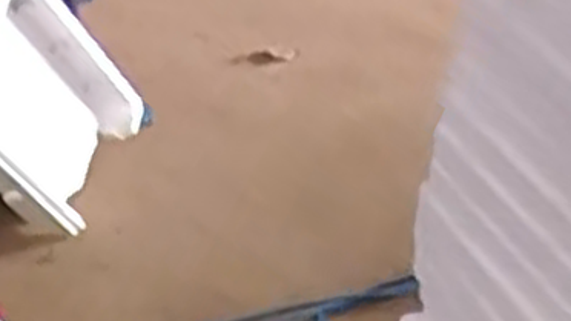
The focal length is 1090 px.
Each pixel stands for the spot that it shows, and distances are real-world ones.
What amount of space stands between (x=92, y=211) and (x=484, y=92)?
0.900 meters

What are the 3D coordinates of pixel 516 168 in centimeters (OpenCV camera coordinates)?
(16.4, 0.5, 77.0)

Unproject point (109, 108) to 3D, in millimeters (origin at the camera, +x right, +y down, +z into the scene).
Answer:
(-265, -78, 1648)

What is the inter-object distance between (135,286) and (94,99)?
351 millimetres

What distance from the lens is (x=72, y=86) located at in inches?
62.83

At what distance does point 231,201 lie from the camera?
1.644 m

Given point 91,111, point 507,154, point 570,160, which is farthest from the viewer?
point 91,111

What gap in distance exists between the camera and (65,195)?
154.4 centimetres

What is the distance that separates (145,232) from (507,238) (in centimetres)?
86.7

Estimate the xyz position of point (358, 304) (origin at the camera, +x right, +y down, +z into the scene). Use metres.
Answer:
(0.092, 0.181, 1.360)

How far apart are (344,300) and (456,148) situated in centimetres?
55.5

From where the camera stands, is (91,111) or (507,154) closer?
(507,154)

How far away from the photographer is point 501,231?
79.2cm

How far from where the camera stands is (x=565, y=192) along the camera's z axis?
71.4 centimetres

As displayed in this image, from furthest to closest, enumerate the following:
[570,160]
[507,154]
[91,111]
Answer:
[91,111], [507,154], [570,160]

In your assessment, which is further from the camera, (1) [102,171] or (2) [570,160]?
(1) [102,171]

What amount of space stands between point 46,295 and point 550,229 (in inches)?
32.84

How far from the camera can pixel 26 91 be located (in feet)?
4.823

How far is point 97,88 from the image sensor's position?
162.9 centimetres

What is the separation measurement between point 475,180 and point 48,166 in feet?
2.629

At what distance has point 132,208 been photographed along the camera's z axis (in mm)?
1625

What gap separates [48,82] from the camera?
5.016ft

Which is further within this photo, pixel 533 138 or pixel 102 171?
pixel 102 171
